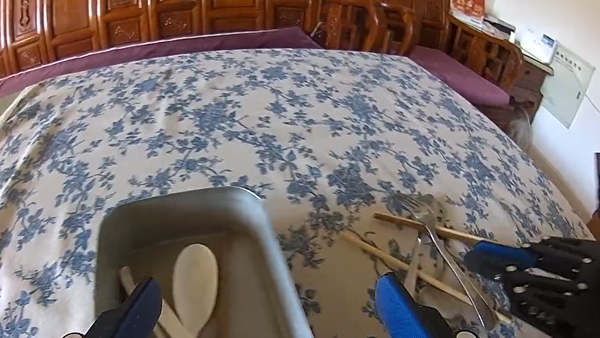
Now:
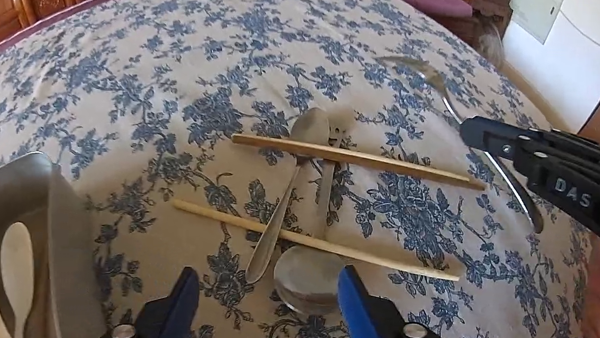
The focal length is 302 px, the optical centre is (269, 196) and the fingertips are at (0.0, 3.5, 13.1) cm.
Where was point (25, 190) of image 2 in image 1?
[207, 217]
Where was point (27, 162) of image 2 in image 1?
[222, 194]
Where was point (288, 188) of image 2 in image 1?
[415, 247]
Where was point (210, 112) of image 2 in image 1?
[348, 182]
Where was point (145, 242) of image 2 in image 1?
[319, 276]
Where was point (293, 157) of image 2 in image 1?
[416, 229]
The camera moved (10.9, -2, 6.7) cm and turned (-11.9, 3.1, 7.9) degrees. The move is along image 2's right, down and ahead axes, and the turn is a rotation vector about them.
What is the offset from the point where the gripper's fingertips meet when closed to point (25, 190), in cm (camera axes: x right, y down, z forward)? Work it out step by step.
In image 1: (207, 217)
Lens distortion: too large to triangulate
Depth ~ 16.4 cm
Right of the camera ~ -17.5 cm
Down from the camera ~ -0.5 cm
Offset = (right, down, depth) - fingertips = (-17.5, -0.5, 16.4) - (0.0, 3.5, 13.1) = (-17.5, -4.0, 3.3) cm
Between the fingers? no
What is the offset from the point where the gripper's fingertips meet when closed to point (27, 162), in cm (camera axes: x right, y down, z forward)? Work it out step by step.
In image 1: (222, 194)
Lens distortion: too large to triangulate
Depth ~ 15.0 cm
Right of the camera ~ -15.9 cm
Down from the camera ~ -2.3 cm
Offset = (right, down, depth) - fingertips = (-15.9, -2.3, 15.0) - (0.0, 3.5, 13.1) = (-15.9, -5.8, 1.9) cm
Between the fingers? no
